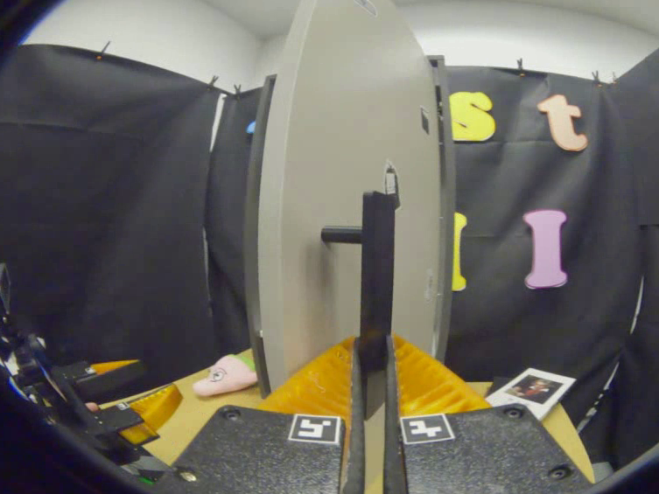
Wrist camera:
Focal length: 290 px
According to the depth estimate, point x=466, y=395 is 7.7 cm from the camera.
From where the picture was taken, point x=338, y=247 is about 16.1 cm away.
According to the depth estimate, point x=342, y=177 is 16.5 cm from the camera.
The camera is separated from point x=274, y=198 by 12.5 cm.
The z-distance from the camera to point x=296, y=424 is 6.8 cm.
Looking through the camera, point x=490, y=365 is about 76.0 cm away.
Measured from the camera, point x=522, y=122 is 69.4 cm away.
